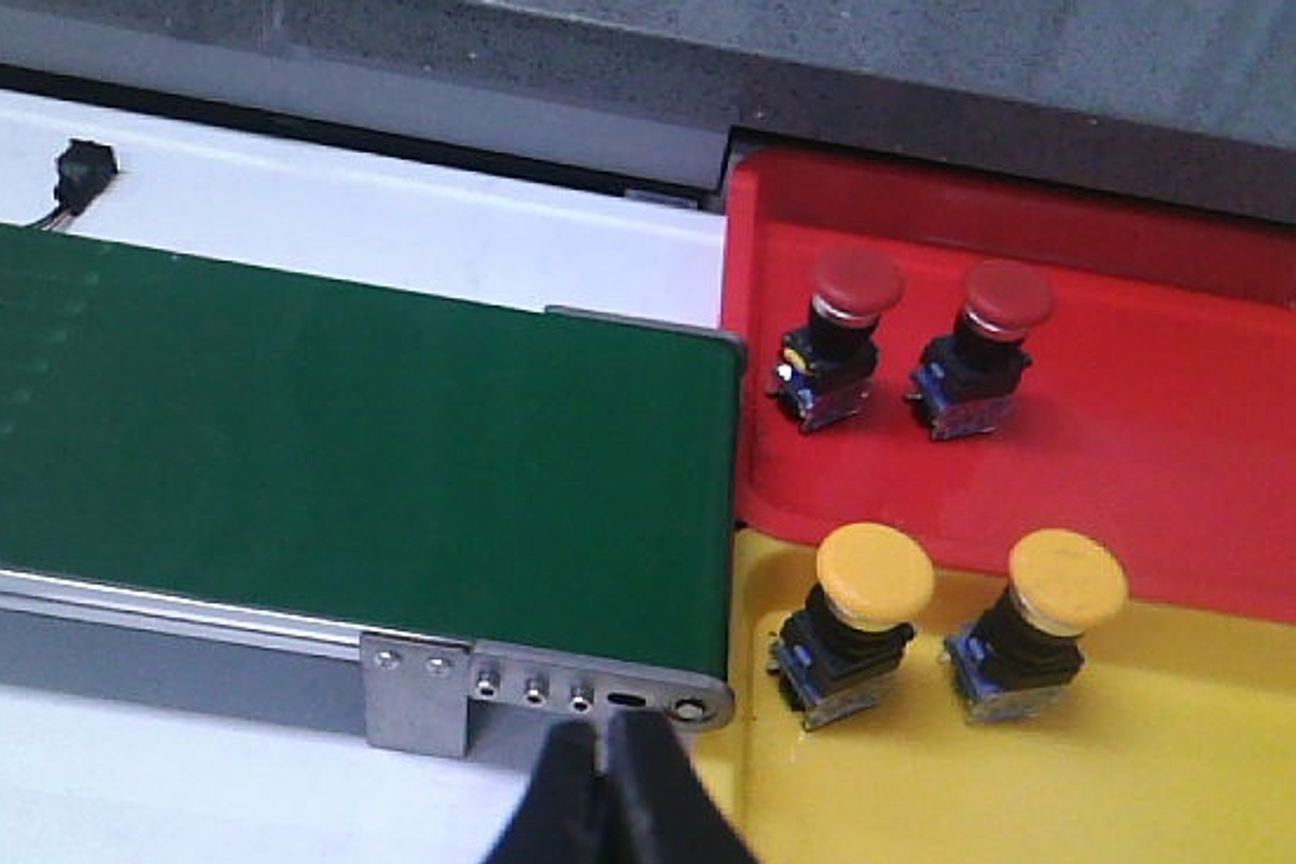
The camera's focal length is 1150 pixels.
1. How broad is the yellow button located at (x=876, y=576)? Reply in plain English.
The true width of the yellow button located at (x=876, y=576) is 0.036 m.
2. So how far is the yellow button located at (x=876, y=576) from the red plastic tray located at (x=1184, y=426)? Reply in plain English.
The distance from the yellow button located at (x=876, y=576) to the red plastic tray located at (x=1184, y=426) is 0.253 m.
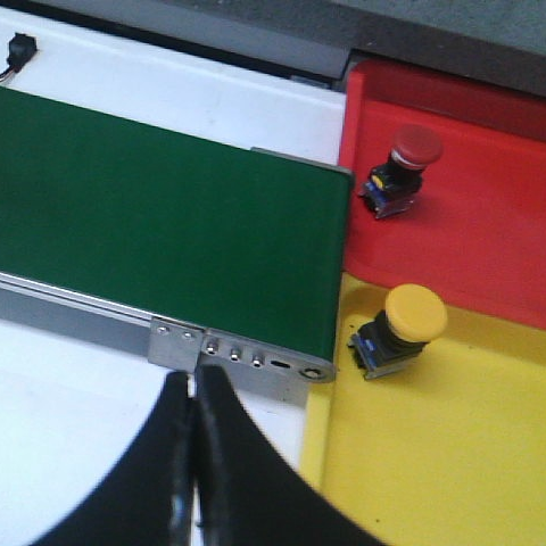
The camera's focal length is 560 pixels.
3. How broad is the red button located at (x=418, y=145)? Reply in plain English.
The true width of the red button located at (x=418, y=145) is 0.035 m.
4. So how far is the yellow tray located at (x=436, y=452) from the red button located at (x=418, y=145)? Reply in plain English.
The distance from the yellow tray located at (x=436, y=452) to the red button located at (x=418, y=145) is 0.216 m.
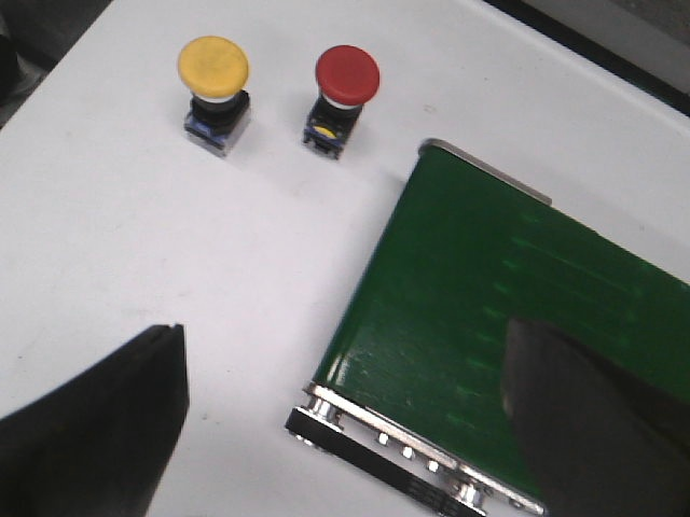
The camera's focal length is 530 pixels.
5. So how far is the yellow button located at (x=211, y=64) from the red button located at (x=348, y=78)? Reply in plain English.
The distance from the yellow button located at (x=211, y=64) to the red button located at (x=348, y=78) is 0.077 m.
